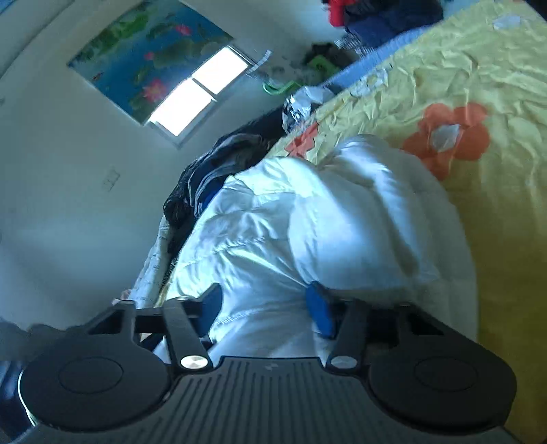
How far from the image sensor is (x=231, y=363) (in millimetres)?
57

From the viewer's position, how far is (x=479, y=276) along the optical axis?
9.1 cm

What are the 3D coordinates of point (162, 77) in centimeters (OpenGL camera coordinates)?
(-92.9, 130.4, -176.1)

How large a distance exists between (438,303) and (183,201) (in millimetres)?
997

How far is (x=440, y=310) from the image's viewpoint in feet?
0.258

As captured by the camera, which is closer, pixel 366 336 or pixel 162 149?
pixel 366 336

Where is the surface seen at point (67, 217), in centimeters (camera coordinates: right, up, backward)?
(-171.0, 9.5, -162.6)

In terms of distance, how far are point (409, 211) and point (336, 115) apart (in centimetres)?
37.5

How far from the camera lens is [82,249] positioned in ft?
5.589

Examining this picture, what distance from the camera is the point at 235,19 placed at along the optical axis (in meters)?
1.875

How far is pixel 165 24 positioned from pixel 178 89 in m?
0.781

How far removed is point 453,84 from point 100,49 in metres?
2.633

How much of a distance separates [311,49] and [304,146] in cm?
221.3

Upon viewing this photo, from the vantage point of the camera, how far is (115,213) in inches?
70.76

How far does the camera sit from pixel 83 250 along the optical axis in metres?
1.708

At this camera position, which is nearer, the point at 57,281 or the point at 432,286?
the point at 432,286

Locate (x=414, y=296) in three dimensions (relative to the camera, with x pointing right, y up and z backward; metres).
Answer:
(0.057, -0.027, -0.086)

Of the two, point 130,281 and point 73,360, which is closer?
point 73,360

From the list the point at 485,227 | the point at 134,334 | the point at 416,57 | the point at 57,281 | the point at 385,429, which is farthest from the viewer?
the point at 57,281

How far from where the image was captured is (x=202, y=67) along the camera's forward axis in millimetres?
1897

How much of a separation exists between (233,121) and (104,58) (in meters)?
1.417

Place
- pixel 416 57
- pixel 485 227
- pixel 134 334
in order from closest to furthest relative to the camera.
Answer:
1. pixel 134 334
2. pixel 485 227
3. pixel 416 57

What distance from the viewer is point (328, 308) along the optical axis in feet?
0.310
